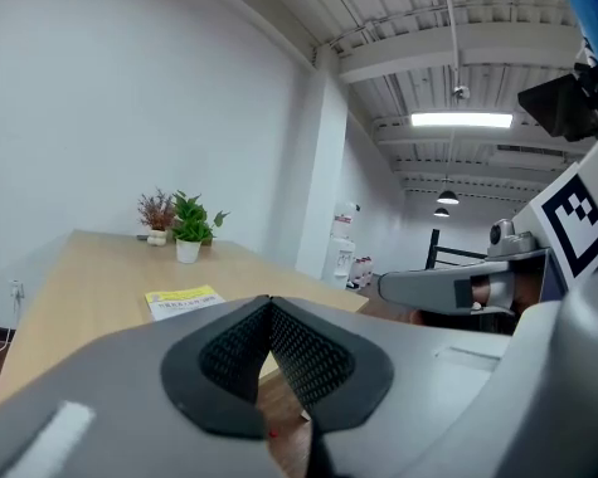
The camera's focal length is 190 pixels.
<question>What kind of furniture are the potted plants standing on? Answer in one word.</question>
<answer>Table</answer>
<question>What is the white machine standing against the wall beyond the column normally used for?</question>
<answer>Dispensing drinking water</answer>
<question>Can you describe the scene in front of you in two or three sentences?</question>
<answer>You are in a bright indoor room with white walls and a high ceiling with exposed beams and a lit light fixture. A long wooden table to the left holds potted plants and a printed booklet, and a water dispenser stands farther back beyond a white column. Your dark gripper fingers are in the foreground, with another grey robotic arm and a black-and-white square marker on the right.</answer>
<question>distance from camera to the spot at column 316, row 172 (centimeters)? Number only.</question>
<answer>165</answer>
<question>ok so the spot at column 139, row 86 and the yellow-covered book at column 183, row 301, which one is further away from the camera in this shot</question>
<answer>spot at column 139, row 86</answer>
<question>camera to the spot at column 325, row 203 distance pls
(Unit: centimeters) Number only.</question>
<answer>186</answer>
